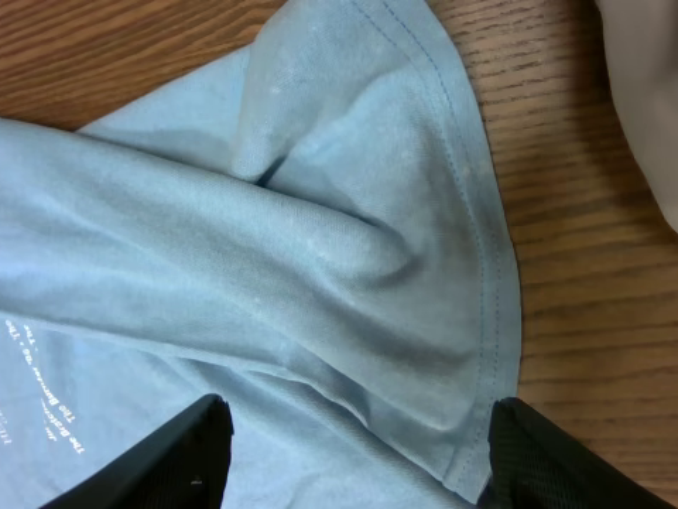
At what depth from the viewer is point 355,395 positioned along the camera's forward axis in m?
0.201

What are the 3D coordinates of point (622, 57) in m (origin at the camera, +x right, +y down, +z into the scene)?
(0.066, -0.046, 0.103)

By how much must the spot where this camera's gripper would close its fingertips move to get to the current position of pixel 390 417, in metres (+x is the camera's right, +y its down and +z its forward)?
(0.019, 0.037, 0.104)

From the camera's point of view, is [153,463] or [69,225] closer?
[153,463]

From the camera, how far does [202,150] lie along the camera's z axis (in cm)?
20.3

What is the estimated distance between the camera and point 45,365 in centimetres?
26.9

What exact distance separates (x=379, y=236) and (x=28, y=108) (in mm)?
187

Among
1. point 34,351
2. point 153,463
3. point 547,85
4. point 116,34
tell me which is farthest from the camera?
point 34,351

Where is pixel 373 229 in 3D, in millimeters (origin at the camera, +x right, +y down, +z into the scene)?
(13, -9, 172)

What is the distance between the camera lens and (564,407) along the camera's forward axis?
0.586 feet

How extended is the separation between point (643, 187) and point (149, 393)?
9.74 inches

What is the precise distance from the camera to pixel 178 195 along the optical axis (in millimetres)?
196

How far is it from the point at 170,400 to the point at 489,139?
20.3 cm

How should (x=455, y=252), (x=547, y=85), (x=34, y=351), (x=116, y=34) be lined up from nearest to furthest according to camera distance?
(x=547, y=85) → (x=455, y=252) → (x=116, y=34) → (x=34, y=351)

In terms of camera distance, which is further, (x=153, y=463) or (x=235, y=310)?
(x=235, y=310)

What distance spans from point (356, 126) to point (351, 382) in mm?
108

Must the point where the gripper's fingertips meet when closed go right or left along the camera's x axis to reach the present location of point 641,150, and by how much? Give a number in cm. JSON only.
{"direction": "right", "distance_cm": 7.4}

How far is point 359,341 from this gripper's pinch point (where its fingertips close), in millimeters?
92

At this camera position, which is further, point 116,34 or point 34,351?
point 34,351

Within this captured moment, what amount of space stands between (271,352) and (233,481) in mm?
85

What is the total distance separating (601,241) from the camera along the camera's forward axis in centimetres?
16.0

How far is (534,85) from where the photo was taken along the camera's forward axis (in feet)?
0.508

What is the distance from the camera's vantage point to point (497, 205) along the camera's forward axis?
6.60 inches

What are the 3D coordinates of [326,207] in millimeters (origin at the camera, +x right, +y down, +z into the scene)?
(-4, -18, 179)

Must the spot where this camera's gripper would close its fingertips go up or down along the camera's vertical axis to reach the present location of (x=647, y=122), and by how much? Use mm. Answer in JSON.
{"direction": "up", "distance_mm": 67}

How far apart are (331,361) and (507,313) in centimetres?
7.4

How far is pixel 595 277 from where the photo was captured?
16.3 centimetres
